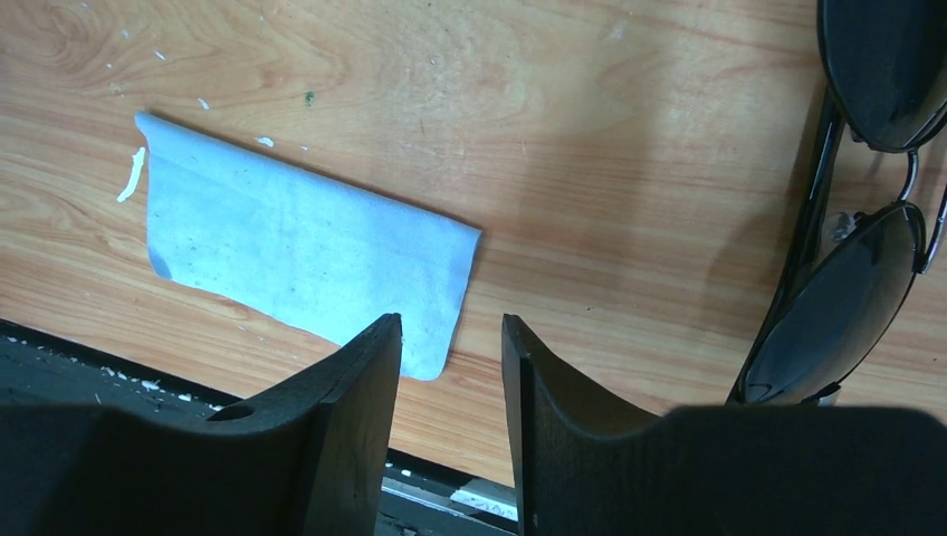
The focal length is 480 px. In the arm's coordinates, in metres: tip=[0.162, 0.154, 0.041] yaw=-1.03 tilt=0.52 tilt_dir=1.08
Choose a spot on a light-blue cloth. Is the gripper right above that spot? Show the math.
Light-blue cloth: pixel (270, 235)
Where the gripper would land: (474, 287)
Error right in the picture ≈ -0.084 m
Error up in the picture ≈ 0.012 m
Picture right, in the arm's axes = (cos(yaw), sin(yaw)) = (cos(-1.03), sin(-1.03)) = (0.515, -0.857)
Picture up, in the arm's axes = (-sin(yaw), cos(yaw)) = (0.857, 0.515)
Move = error right · picture right + error up · picture up = -0.084 · (0.515, -0.857) + 0.012 · (0.857, 0.515) = (-0.033, 0.078) m
Target = tip + move = (0.162, 0.154) + (-0.033, 0.078) = (0.129, 0.232) m
Length of the move = √((-0.033)² + 0.078²) = 0.085 m
Lined up (within 0.02 m)? 0.085 ≥ 0.02, so no
